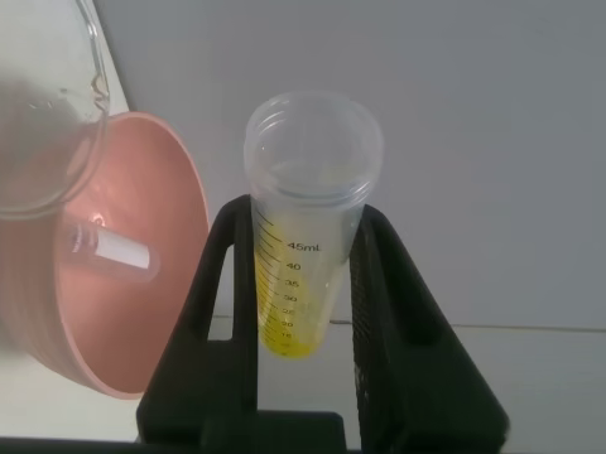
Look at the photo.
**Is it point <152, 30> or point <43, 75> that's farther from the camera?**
point <152, 30>

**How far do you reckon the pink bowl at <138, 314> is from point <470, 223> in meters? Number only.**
0.265

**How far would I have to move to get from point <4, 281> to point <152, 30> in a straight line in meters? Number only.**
0.207

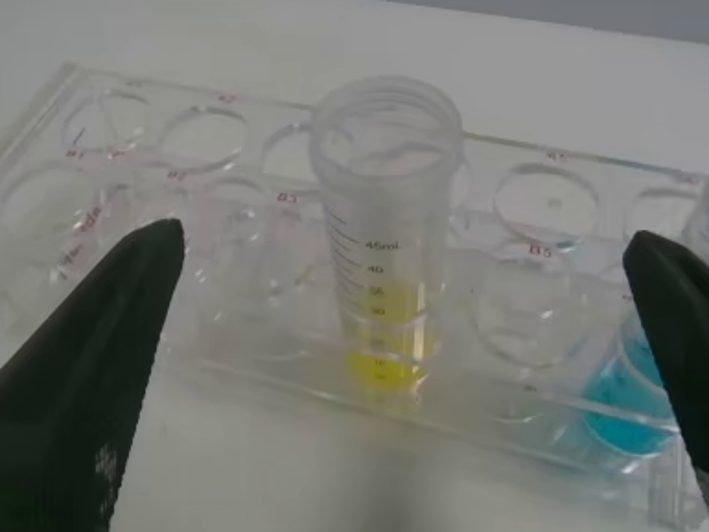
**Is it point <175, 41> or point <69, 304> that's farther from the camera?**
point <175, 41>

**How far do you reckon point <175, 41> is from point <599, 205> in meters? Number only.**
0.247

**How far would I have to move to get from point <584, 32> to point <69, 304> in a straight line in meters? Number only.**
0.327

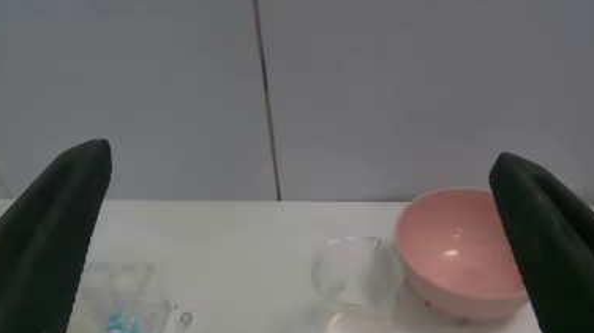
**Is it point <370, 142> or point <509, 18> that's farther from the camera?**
point <370, 142>

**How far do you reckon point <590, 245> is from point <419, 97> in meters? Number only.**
0.490

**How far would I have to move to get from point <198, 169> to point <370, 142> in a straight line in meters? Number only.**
0.219

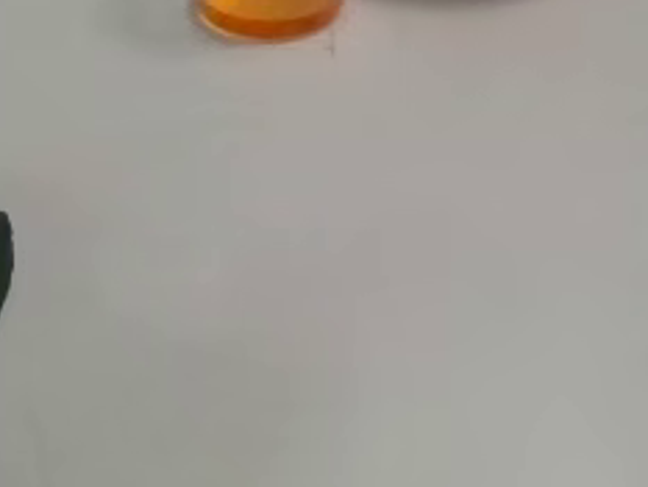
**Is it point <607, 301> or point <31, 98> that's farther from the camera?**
point <31, 98>

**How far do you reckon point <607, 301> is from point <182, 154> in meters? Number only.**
0.174

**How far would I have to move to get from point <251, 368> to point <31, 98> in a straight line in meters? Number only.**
0.183

